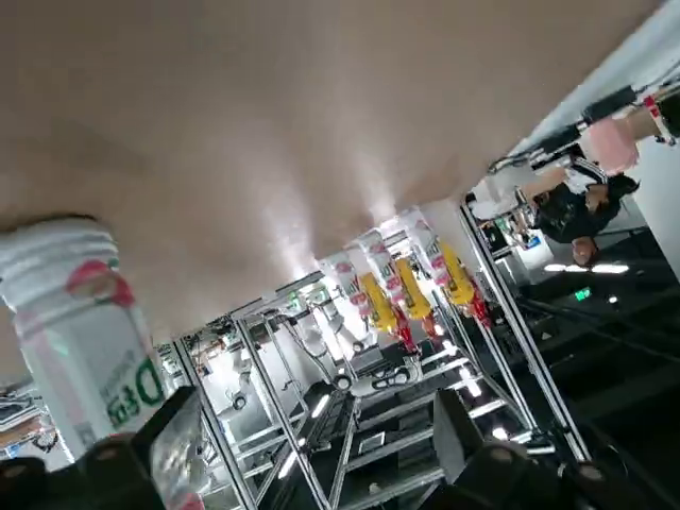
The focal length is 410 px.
Question: Determine whether the drink bottle at 84,330 is located at a distance greater than 40 cm from the camera.
Answer: no

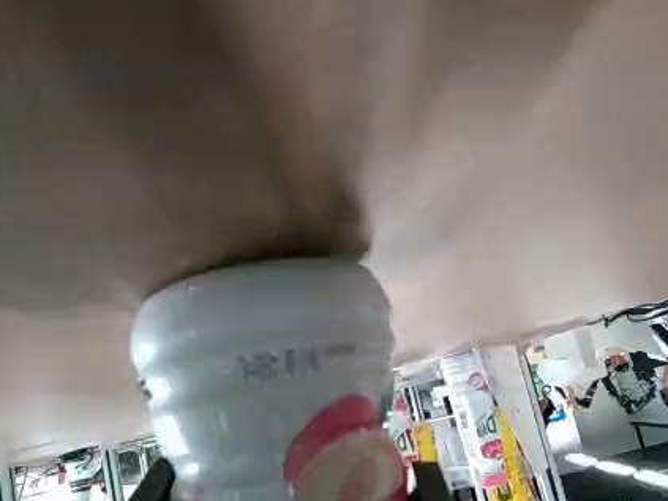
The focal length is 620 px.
Question: Determine whether the white bottle at 275,405 is located at a distance greater than 20 cm from the camera.
Answer: no

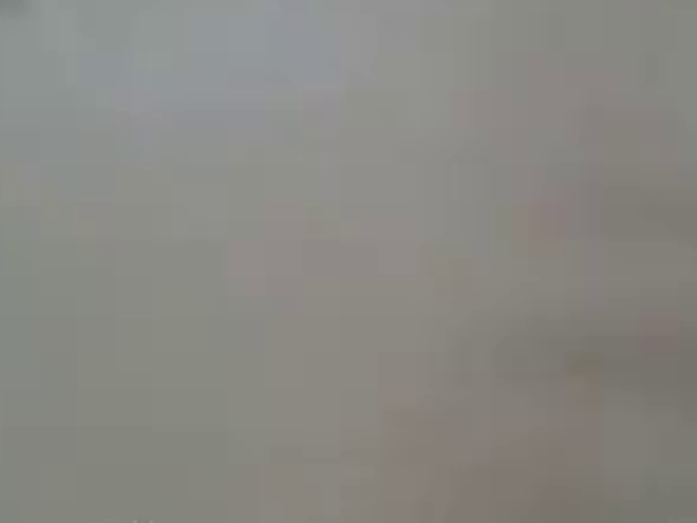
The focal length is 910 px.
Question: Determine whether the point at 447,315 is located at a distance greater than 130 cm from the camera.
Answer: no

